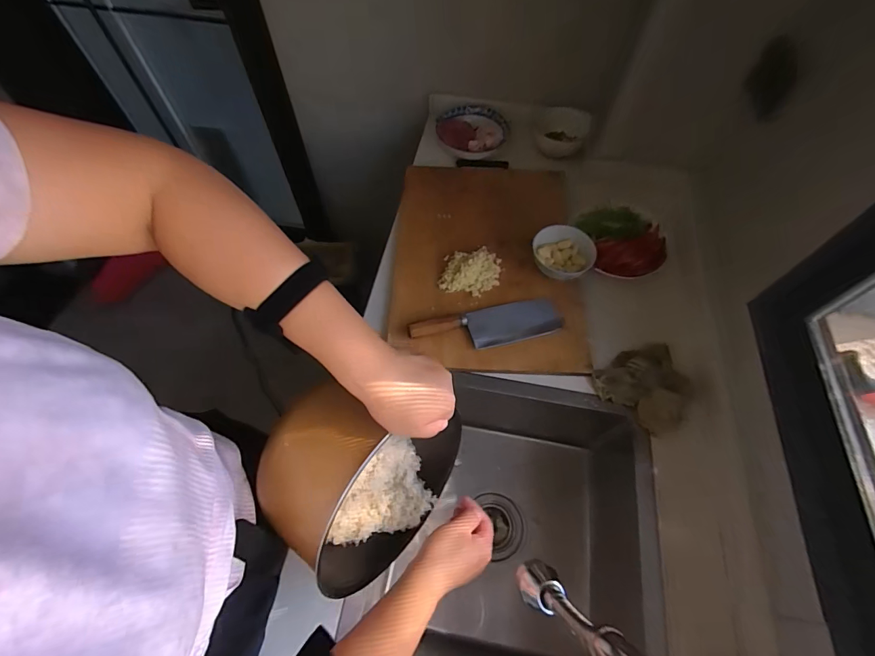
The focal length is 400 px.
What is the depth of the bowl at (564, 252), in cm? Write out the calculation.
Opposite edges: (533, 252), (597, 252)
Physical span ≈ 11.8 cm
Span in pixels = 597 − 533 = 64 px
Depth = focal length × physical span ÷ span in pixels = 400 × 11.8 ÷ 64 = 73.8 cm
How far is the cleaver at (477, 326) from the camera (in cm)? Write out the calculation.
Opposite edges: (411, 337), (555, 307)
Physical span ≈ 25.2 cm
Span in pixels = √((555 − 411)² + (337 − 307)²) = 147 px
Depth = focal length × physical span ÷ span in pixels = 400 × 25.2 ÷ 147 = 68.6 cm
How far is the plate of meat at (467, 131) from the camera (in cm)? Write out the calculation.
Opposite edges: (435, 131), (509, 131)
Physical span ≈ 17.0 cm
Span in pixels = 509 − 435 = 74 px
Depth = focal length × physical span ÷ span in pixels = 400 × 17.0 ÷ 74 = 91.9 cm
